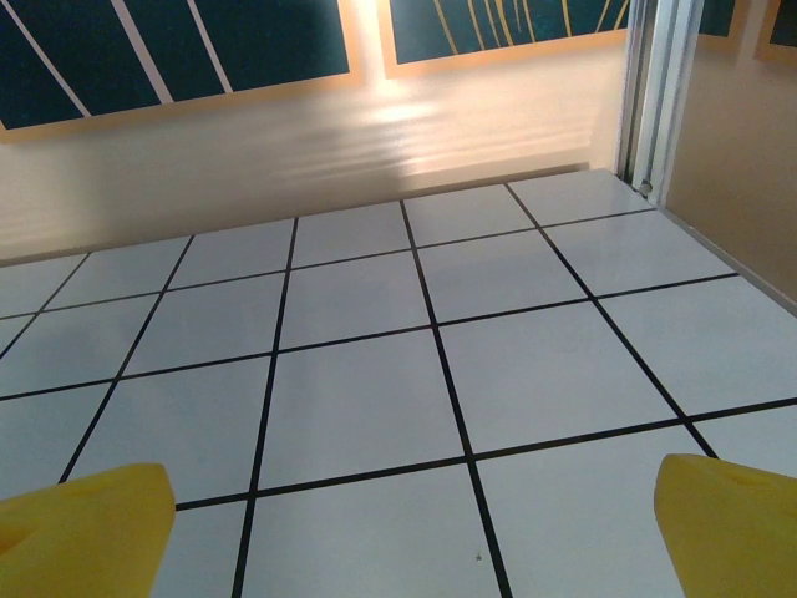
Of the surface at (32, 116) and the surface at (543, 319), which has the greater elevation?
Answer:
The surface at (32, 116)
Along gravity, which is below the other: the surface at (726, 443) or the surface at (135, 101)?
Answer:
The surface at (726, 443)
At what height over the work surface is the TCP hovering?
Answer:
Approx. 10.8cm
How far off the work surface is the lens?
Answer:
Approx. 18.9cm
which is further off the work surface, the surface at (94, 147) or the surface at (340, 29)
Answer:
The surface at (340, 29)
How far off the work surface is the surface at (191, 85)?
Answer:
Approx. 12.2cm
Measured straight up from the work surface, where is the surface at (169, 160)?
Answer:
Approx. 6.3cm
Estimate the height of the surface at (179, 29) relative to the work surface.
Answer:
Approx. 16.5cm
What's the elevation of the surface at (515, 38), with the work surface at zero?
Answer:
Approx. 11.8cm
